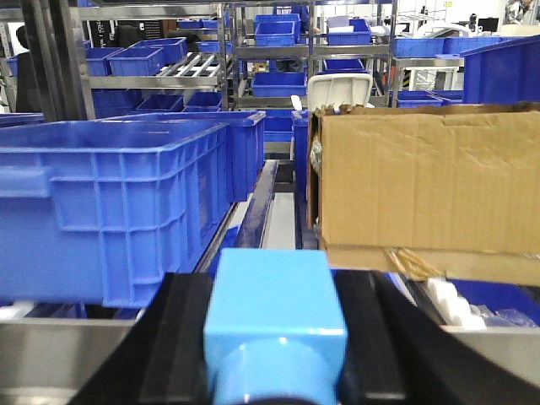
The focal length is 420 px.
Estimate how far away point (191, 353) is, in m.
0.08
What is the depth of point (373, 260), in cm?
50.8
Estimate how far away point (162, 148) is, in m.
0.39
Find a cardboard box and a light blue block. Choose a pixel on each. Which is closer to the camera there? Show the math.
Cardboard box: at (431, 178), depth ≈ 47.4 cm
Light blue block: at (275, 325), depth ≈ 8.6 cm
Comparison: 8.6 < 47.4
Answer: light blue block
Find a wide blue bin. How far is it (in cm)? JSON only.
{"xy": [110, 203], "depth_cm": 39.9}
